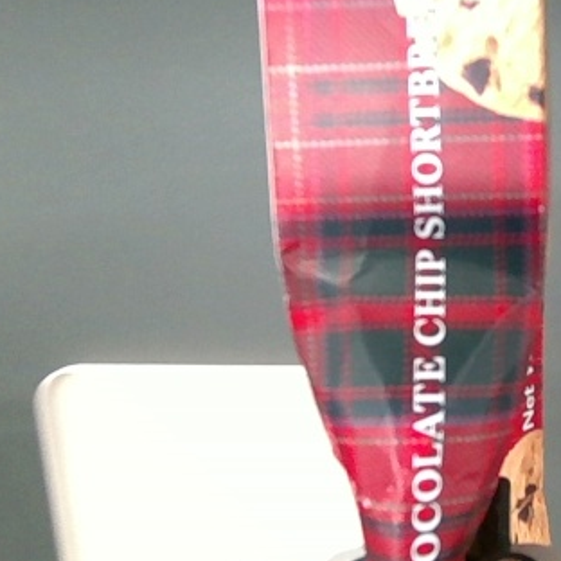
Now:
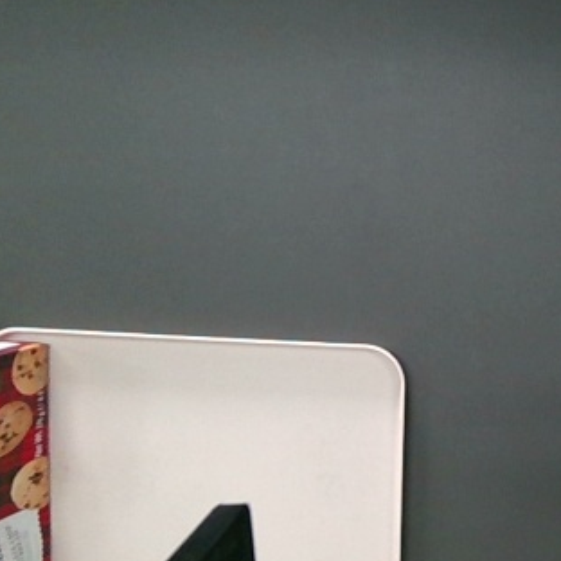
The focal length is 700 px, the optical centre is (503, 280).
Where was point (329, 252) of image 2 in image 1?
hidden
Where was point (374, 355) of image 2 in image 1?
hidden
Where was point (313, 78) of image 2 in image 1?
hidden
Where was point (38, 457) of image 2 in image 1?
hidden
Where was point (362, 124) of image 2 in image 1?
hidden
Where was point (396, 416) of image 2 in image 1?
hidden
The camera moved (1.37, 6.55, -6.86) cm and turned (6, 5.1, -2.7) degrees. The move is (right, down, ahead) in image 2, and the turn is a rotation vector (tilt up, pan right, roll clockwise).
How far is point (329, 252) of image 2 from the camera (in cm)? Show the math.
Match in image 1: hidden, so can't triangulate
Depth by eye ≈ 59.6 cm
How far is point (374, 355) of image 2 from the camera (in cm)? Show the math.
Match in image 1: hidden, so can't triangulate
Depth by eye ≈ 59.3 cm
